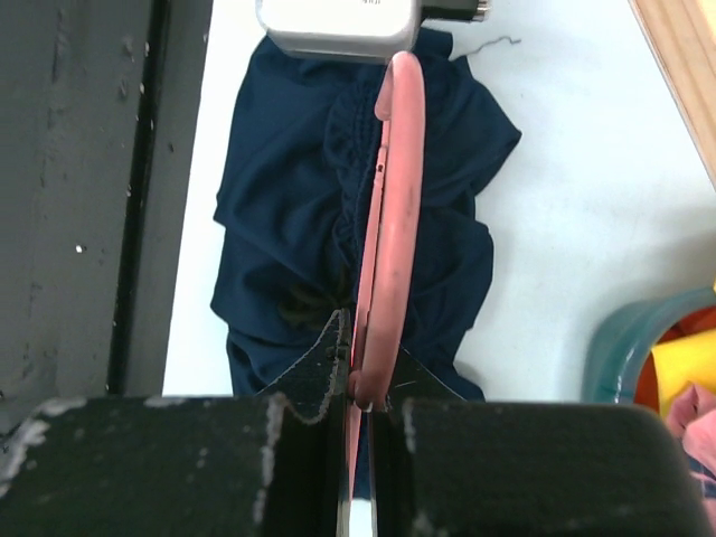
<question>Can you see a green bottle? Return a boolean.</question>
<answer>false</answer>
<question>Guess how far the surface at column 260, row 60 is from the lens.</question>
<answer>12 inches</answer>
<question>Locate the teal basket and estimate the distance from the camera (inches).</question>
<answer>column 637, row 347, 12 inches</answer>
